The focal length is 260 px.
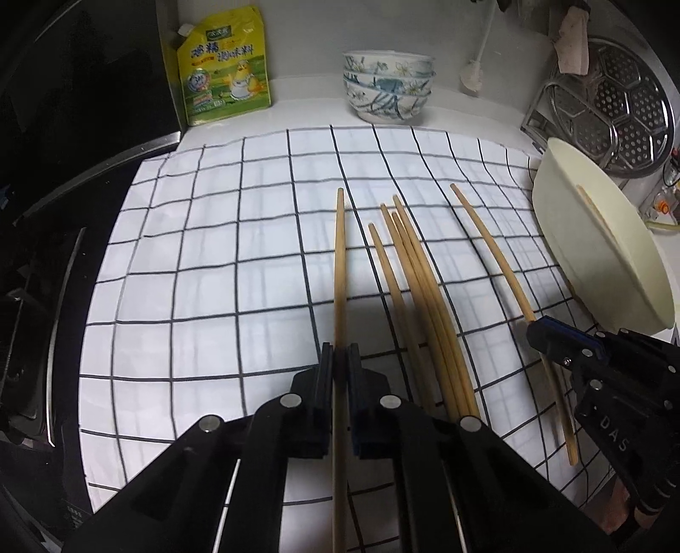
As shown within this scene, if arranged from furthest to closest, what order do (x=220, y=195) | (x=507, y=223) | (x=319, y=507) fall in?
(x=507, y=223)
(x=220, y=195)
(x=319, y=507)

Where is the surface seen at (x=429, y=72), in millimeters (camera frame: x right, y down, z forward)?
(108, -253, 218)

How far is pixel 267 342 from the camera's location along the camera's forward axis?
0.149m

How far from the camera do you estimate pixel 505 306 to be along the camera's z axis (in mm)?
175

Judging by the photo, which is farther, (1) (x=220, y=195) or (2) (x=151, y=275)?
(1) (x=220, y=195)

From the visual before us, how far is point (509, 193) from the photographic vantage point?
0.831 feet

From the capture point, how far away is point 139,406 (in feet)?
0.377

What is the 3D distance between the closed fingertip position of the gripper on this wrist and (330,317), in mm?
34

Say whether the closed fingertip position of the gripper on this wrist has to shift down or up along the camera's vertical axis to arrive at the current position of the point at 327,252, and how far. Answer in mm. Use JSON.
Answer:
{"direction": "up", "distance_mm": 58}

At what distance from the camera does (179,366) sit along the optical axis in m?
0.134

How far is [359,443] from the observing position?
0.066 metres

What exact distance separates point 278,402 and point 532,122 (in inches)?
27.53

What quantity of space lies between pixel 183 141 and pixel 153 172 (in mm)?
93

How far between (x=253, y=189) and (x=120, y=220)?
0.138 meters

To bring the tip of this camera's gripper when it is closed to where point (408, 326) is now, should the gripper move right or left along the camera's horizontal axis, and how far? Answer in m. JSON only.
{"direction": "right", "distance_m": 0.044}

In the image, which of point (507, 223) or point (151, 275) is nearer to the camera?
point (151, 275)

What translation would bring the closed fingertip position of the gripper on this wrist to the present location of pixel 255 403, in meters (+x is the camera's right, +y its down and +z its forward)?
(-0.047, 0.031, 0.000)

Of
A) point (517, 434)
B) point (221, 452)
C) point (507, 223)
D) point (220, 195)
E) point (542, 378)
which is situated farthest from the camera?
point (507, 223)

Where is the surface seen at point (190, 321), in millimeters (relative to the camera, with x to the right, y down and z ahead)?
(-97, 23, 149)

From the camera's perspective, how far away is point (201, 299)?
15.7 centimetres

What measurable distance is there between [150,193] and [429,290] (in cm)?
26.8

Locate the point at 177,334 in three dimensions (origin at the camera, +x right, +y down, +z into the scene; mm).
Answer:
(-105, 32, 143)

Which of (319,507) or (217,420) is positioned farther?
(319,507)

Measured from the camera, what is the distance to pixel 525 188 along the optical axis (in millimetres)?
269

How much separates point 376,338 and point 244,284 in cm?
9.3

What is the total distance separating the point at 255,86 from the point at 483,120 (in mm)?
424

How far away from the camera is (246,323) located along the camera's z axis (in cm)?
15.4
